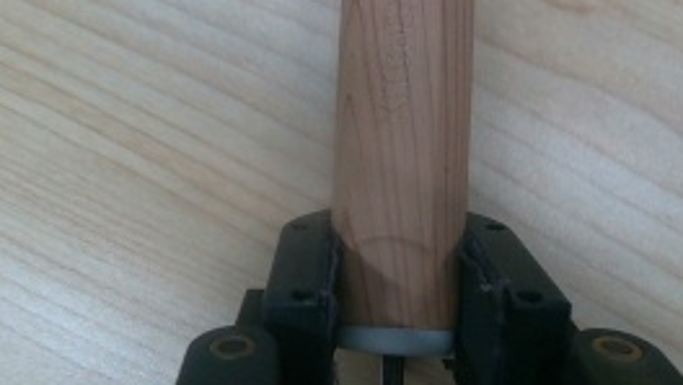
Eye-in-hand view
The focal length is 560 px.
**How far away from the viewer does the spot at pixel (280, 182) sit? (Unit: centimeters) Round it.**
Around 12cm.

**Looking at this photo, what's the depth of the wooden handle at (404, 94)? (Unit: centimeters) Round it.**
Around 9cm.

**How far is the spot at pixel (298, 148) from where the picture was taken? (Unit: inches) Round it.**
Around 5in.

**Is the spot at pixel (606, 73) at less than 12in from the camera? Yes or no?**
Yes.

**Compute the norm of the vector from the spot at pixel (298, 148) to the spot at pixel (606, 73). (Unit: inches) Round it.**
Around 3in.

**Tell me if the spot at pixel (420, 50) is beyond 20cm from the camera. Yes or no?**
No.

